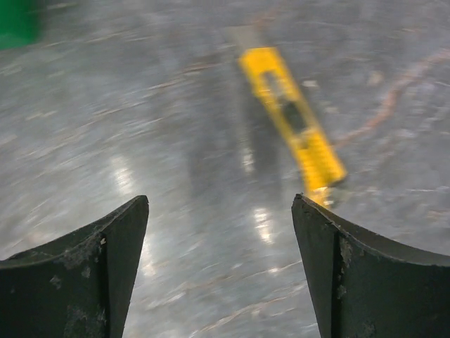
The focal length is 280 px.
Question: whats the distance to the yellow cutter at (x=274, y=86) from the gripper fingers
A rough figure will do.
Answer: ~95 mm

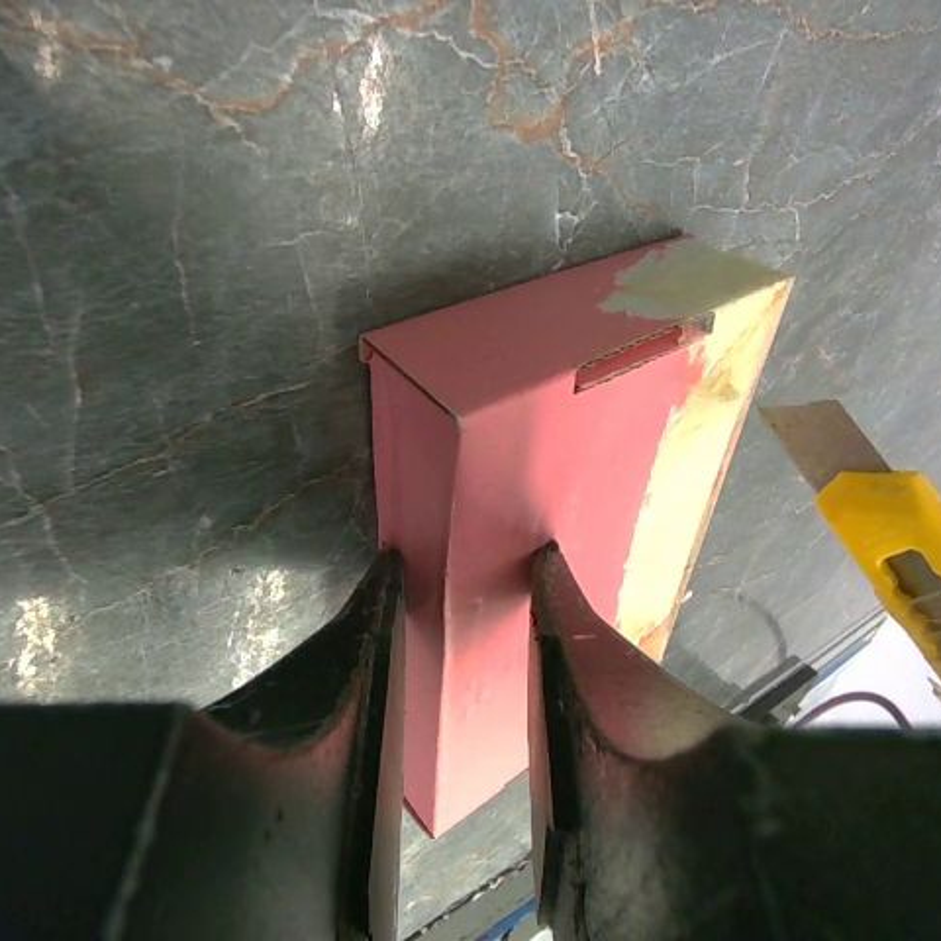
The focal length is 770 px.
Question: whats the distance to the yellow utility knife at (x=934, y=579) from the gripper fingers
A rough figure will do.
Answer: ~87 mm

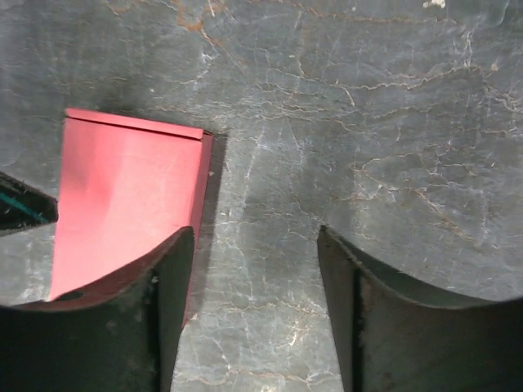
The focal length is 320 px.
Question: whats the distance to the box at (x=133, y=177) from the gripper fingers
A rough figure will do.
Answer: ~78 mm

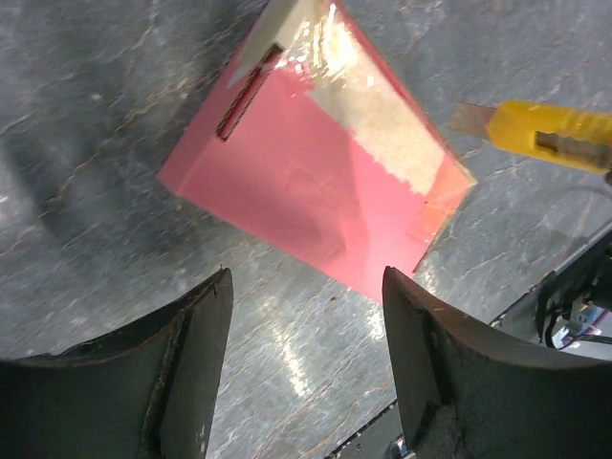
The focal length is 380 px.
Question: whats the distance to the yellow utility knife at (x=570, y=138) from the gripper fingers
A rough figure will do.
Answer: ~103 mm

